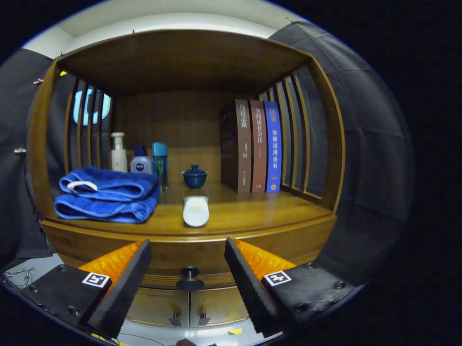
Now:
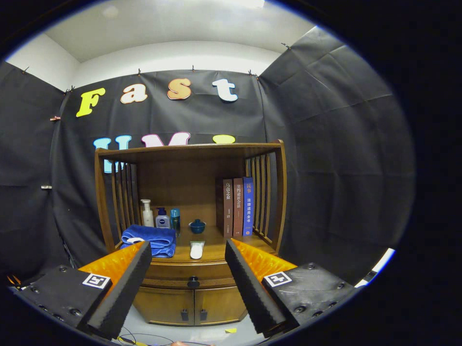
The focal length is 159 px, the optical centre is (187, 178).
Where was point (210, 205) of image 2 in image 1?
[212, 149]
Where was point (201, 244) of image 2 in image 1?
[203, 200]
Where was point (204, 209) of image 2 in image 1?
[204, 155]
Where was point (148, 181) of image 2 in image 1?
[127, 116]
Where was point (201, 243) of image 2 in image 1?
[203, 199]
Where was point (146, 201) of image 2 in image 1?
[117, 135]
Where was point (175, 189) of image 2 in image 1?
[163, 125]
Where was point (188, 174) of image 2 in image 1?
[182, 105]
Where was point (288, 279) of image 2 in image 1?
on the gripper
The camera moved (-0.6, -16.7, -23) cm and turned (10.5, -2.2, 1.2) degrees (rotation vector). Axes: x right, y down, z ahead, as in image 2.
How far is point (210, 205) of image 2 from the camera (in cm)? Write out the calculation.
Match in image 1: (212, 149)
Lens distortion: too large to triangulate
Depth by eye: about 76.1 cm
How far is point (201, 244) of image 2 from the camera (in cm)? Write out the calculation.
Match in image 1: (203, 200)
Lens distortion: too large to triangulate
Depth by eye: about 52.3 cm
